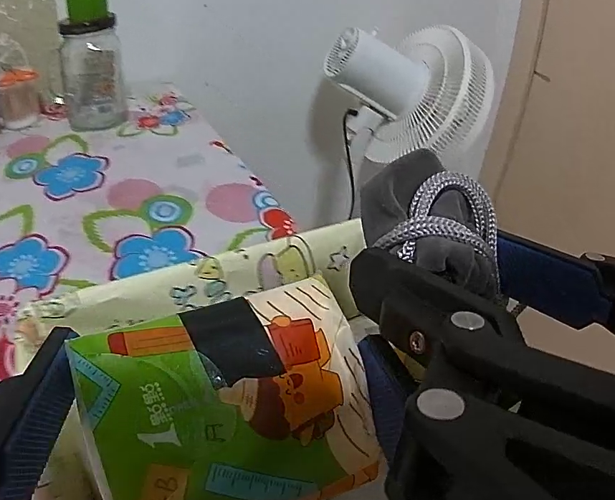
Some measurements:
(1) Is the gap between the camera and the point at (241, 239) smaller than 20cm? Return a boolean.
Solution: false
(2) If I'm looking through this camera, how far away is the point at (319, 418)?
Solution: 0.101m
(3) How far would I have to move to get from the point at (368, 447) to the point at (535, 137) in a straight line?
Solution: 1.132m
